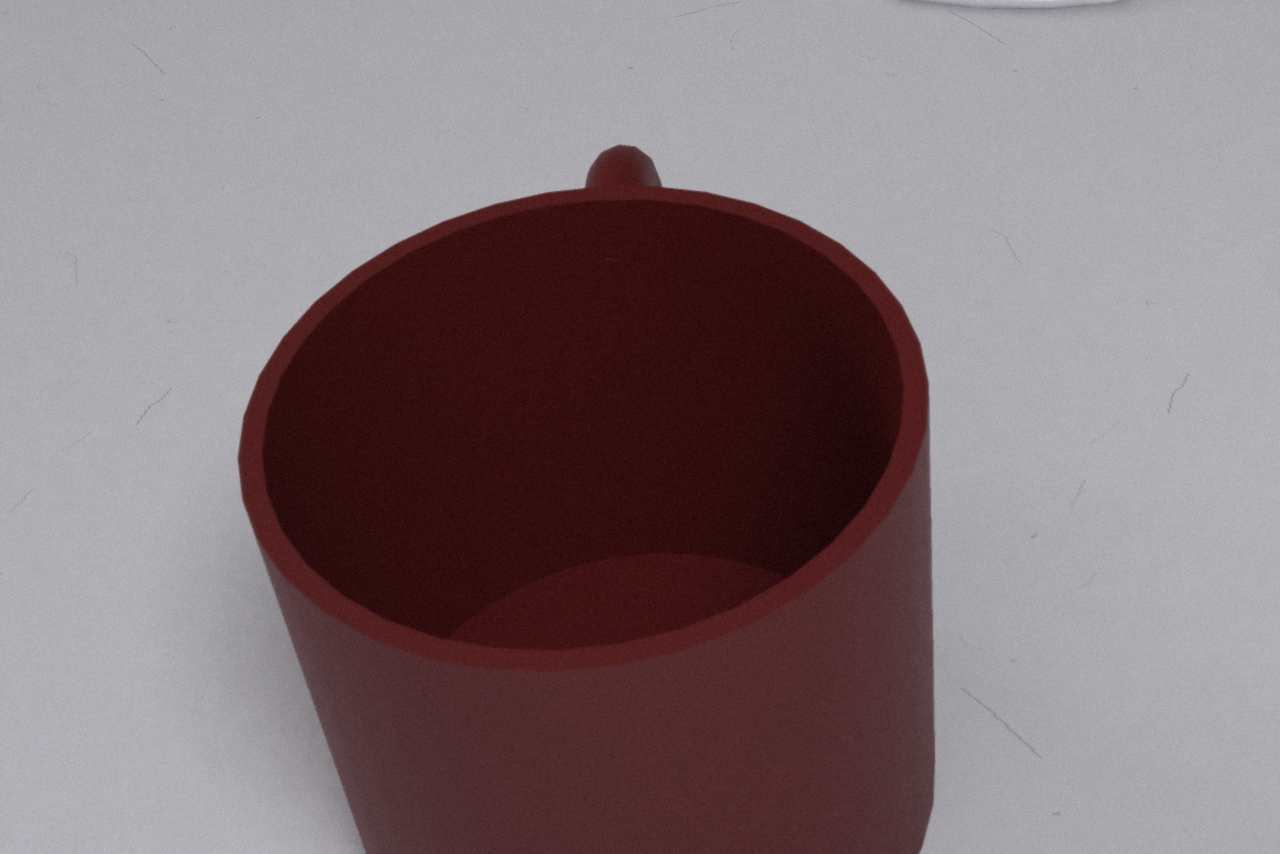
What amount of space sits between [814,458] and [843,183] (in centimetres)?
11.5

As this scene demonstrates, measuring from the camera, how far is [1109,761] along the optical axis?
0.301m

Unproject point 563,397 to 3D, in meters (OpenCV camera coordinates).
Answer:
(-0.011, -0.004, 0.309)

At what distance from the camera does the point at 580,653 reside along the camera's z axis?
0.227 meters

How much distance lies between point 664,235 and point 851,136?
0.136m

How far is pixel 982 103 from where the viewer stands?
1.366ft

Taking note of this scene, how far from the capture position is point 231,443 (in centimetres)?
36.9

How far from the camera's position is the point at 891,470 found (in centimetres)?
24.2

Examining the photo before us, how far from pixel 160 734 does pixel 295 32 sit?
0.194m

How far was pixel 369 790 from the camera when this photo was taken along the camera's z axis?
0.264m

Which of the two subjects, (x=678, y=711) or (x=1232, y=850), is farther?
(x=1232, y=850)

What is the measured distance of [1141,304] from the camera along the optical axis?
1.211ft

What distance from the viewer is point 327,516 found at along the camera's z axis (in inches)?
11.18

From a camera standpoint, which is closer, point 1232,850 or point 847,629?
point 847,629

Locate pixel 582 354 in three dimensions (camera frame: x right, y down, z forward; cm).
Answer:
(-0.8, -1.1, 30.3)

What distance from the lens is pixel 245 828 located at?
1.013 feet

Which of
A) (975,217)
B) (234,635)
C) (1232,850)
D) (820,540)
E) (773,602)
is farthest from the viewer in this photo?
(975,217)

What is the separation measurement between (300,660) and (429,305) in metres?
0.055

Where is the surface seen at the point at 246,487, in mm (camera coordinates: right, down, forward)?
(-47, 7, 251)

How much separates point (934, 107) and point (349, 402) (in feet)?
0.580

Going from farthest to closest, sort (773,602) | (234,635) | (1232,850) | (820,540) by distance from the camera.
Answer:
(234,635) → (820,540) → (1232,850) → (773,602)

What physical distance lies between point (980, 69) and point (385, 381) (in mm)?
184

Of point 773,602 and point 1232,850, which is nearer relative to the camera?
point 773,602
